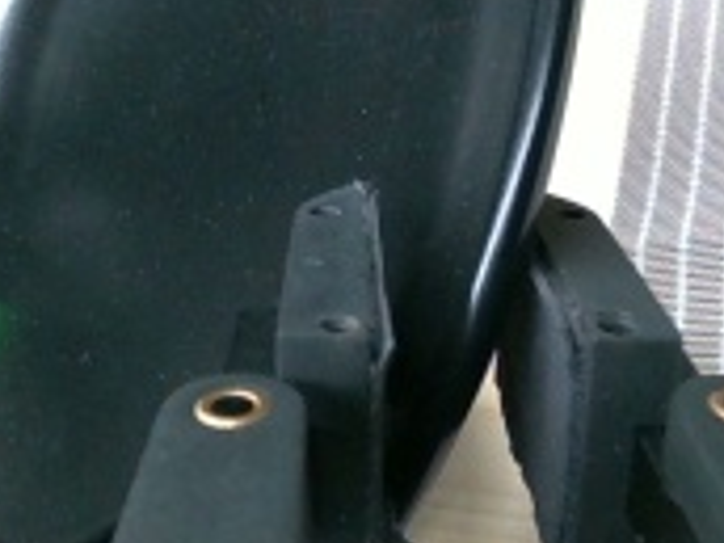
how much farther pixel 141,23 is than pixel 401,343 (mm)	112
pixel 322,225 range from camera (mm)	95
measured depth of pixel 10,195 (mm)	227
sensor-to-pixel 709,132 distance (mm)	268
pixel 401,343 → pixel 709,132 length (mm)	206
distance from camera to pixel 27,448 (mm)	198
